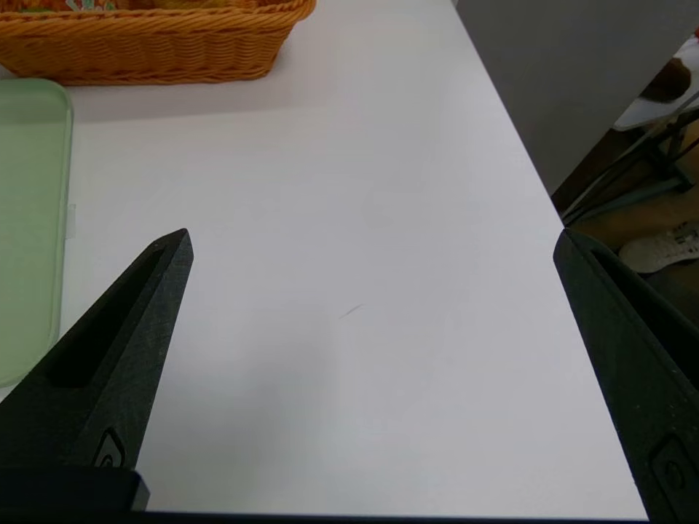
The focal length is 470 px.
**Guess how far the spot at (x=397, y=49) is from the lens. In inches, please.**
19 inches.

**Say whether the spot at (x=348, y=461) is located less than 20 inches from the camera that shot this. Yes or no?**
Yes.

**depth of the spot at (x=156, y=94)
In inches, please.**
16 inches.

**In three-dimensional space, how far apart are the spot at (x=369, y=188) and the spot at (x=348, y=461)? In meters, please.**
0.22 meters.

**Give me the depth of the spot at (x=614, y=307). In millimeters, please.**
93 millimeters.

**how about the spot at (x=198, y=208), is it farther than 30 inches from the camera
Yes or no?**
No.

